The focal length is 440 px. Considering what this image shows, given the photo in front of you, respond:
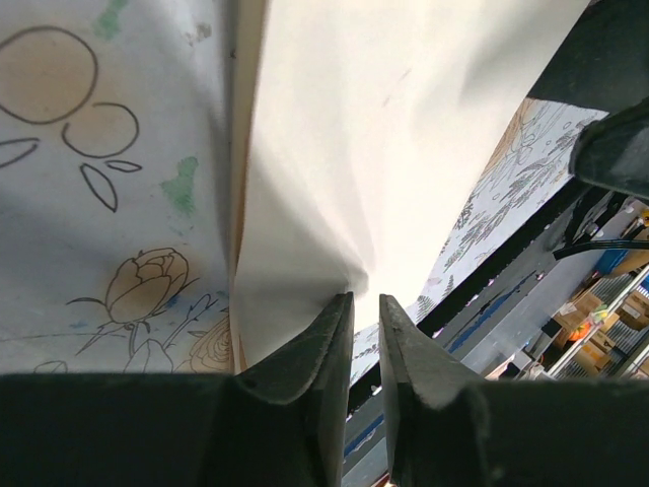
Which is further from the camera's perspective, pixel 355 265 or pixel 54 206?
pixel 355 265

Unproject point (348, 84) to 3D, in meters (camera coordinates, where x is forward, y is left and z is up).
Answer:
(0.089, -0.005, 0.032)

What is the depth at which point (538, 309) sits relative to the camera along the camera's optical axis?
525mm

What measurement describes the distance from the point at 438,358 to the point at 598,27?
0.347 ft

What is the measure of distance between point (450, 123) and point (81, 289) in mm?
99

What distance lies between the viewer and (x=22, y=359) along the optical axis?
83mm

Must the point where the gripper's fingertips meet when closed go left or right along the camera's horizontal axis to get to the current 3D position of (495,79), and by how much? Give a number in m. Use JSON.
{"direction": "right", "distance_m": 0.036}

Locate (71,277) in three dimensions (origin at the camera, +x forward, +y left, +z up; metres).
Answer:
(0.078, 0.043, -0.006)

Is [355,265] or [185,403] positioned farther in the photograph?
[355,265]

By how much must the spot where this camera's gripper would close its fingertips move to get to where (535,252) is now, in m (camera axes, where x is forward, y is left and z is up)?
(0.153, -0.140, 0.014)

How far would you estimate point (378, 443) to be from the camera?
0.363 metres

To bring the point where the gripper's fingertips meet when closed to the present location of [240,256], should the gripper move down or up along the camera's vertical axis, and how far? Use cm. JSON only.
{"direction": "up", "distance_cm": 1.7}

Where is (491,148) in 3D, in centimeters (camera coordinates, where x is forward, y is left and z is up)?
(14.8, -5.9, 3.3)

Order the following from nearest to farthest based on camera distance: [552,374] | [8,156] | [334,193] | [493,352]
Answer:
[8,156], [334,193], [493,352], [552,374]

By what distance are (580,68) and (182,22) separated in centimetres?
11.7

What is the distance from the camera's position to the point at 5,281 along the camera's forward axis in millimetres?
72

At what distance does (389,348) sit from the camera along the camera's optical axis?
0.094 m

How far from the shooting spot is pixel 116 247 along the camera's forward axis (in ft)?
0.264

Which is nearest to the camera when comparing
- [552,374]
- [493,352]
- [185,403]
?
[185,403]

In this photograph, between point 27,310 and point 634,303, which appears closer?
point 27,310

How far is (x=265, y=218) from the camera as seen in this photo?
9.9 centimetres

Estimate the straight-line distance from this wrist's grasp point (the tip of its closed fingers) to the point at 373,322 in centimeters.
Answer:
3.6

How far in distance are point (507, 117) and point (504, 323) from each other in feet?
1.034

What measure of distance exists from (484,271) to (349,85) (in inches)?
8.44

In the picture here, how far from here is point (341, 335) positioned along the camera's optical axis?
10.9cm

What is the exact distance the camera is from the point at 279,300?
125 mm

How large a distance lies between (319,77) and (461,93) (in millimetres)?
52
